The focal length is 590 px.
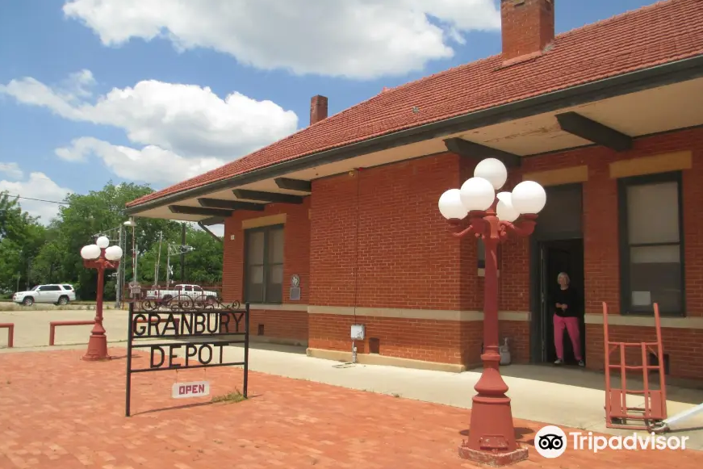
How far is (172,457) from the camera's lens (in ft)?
17.8

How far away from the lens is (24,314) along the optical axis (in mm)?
33717

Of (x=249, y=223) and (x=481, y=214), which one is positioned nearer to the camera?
(x=481, y=214)

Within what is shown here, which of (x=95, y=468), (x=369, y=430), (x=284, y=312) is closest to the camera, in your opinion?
(x=95, y=468)

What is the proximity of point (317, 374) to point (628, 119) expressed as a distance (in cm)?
642

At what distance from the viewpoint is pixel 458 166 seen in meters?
10.1

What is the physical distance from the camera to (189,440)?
6011 millimetres

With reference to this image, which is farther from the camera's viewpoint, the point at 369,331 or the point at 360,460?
the point at 369,331

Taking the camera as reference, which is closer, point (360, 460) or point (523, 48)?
point (360, 460)

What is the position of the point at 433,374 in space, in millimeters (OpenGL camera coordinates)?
(1378, -2351, -9828)

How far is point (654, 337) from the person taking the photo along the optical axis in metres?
8.79

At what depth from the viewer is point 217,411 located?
742 cm

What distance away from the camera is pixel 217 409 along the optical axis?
752cm

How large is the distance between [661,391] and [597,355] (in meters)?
3.47

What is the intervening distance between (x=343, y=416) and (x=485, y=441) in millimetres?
2255

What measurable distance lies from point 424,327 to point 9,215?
59.1 meters

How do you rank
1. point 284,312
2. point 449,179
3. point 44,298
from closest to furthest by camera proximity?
point 449,179
point 284,312
point 44,298

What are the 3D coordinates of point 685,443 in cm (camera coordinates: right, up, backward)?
(327, -205, -574)

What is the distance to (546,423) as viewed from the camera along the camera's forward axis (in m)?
6.62

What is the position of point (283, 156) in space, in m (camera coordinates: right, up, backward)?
(-1.46, 1.68, -12.65)

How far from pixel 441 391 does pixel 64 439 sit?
4.89m

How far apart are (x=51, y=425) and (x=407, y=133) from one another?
21.0 ft

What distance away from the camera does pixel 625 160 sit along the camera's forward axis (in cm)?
932
